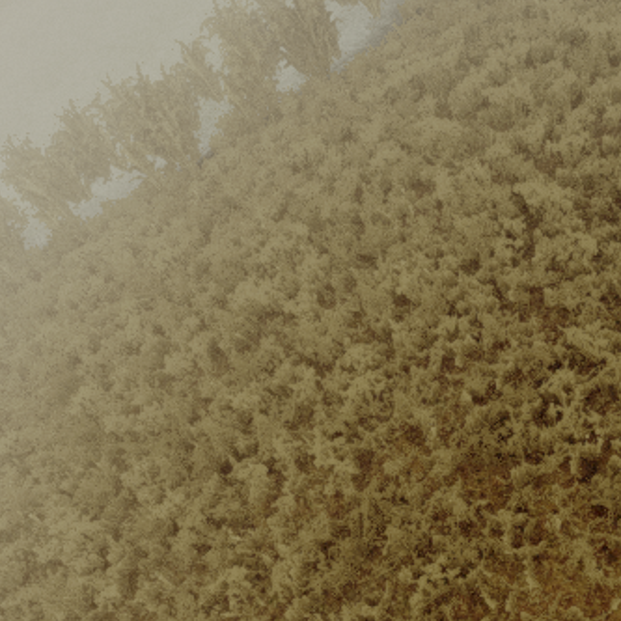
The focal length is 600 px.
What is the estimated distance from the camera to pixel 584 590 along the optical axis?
19.7ft

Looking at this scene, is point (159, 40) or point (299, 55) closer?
point (299, 55)

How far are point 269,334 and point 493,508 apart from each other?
4632 mm

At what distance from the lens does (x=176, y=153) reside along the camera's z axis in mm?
13480

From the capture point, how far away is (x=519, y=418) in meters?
6.70

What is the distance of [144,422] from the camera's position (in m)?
9.81

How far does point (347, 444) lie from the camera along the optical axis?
25.3 feet

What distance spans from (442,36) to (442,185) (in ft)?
14.7

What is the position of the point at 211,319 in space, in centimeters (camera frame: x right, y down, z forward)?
(-178, 16, 1087)

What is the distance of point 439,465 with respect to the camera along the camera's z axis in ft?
23.6

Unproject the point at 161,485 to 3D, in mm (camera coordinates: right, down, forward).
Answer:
(-2178, 2570, 8835)

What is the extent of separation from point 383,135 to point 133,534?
800cm

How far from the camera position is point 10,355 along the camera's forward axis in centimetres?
1303

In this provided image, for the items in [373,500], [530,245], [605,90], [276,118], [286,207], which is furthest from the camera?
[276,118]

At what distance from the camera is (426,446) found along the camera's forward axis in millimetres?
7668

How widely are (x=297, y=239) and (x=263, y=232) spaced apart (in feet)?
2.22

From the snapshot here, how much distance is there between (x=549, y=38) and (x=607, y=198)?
14.8 feet

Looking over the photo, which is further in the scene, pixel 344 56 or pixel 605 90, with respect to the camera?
pixel 344 56

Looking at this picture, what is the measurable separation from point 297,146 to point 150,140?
4417 mm

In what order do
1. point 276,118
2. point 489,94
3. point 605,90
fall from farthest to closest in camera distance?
point 276,118 → point 489,94 → point 605,90

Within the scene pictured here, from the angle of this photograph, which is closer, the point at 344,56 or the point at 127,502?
the point at 127,502

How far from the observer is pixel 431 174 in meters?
10.3
